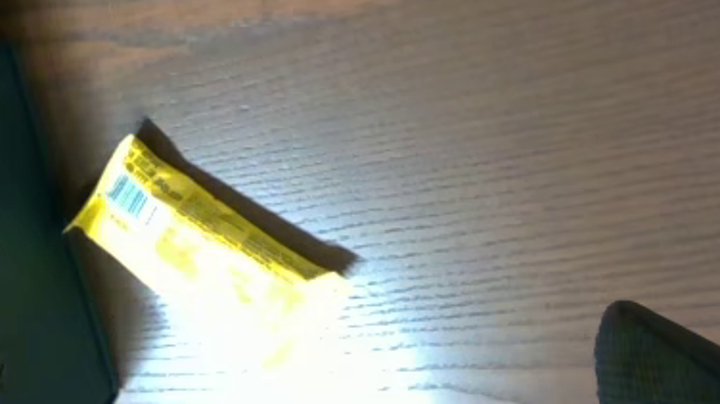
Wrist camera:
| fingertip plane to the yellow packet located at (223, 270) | 141 millimeters |
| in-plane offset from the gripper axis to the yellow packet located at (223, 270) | 28 millimeters to the left, 94 millimeters down |
